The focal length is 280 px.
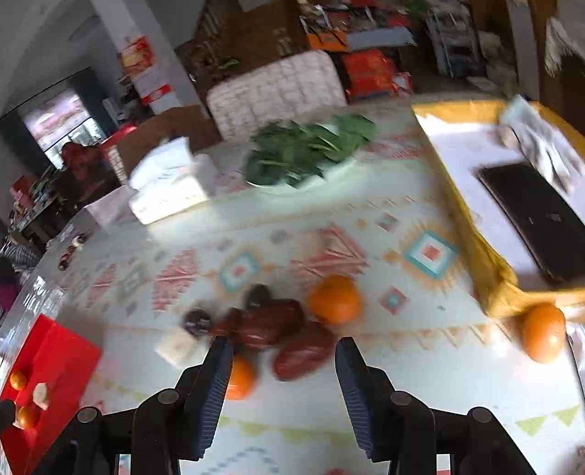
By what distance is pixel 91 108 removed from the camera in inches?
184.28

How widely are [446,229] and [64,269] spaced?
747 millimetres

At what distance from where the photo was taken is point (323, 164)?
12.37 inches

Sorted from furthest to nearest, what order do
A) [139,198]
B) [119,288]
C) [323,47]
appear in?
[323,47] > [139,198] > [119,288]

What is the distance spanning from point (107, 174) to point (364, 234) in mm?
3924

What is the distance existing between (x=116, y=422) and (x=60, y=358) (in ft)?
1.238

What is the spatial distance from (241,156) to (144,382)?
431 millimetres

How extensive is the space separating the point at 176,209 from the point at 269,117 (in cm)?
52.3

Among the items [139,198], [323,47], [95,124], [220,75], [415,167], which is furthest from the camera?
[95,124]

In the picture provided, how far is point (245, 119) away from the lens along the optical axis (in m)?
0.835

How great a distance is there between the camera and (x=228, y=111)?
824mm

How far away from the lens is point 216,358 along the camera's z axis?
0.094 m

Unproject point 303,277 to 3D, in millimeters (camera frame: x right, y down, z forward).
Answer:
(10, 35, 245)

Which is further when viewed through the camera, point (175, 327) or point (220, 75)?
point (220, 75)

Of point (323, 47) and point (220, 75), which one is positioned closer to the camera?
point (323, 47)

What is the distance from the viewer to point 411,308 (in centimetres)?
18.6

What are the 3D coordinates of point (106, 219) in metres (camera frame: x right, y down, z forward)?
(-0.483, -0.061, 0.622)

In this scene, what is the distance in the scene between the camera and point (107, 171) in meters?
3.156

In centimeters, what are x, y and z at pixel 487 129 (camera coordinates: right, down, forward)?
(28.2, -16.6, 31.8)

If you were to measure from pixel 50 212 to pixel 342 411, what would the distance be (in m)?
4.386

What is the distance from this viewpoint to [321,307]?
0.186 meters

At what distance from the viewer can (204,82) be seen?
9.598 ft

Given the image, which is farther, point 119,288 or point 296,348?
point 119,288
